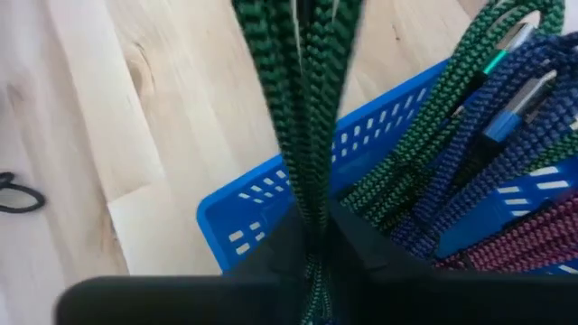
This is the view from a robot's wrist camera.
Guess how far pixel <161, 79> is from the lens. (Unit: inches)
Approx. 7.9 in.

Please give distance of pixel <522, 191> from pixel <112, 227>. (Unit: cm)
Approx. 24.2 cm.

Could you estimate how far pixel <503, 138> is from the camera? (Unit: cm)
Approx. 9.4 cm.

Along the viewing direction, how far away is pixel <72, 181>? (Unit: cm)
Approx. 20.0 cm.

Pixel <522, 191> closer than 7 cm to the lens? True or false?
False.

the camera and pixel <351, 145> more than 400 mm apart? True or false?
False.

